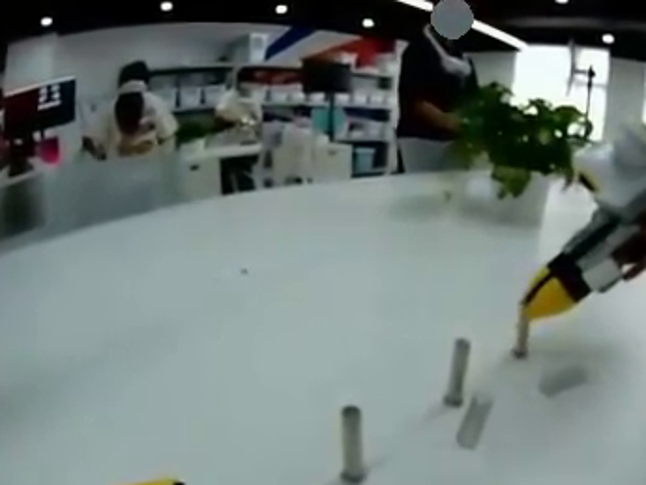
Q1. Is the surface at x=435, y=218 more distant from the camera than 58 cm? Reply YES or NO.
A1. YES

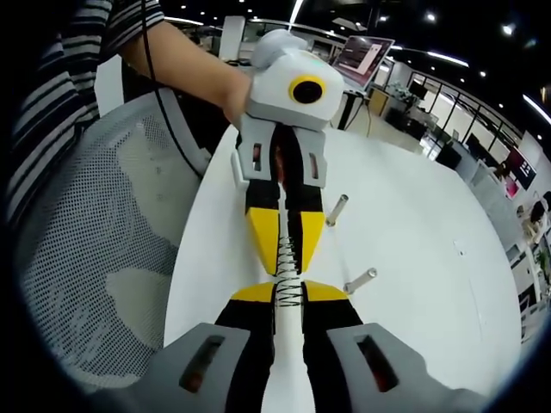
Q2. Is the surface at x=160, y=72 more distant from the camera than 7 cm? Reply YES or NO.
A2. YES

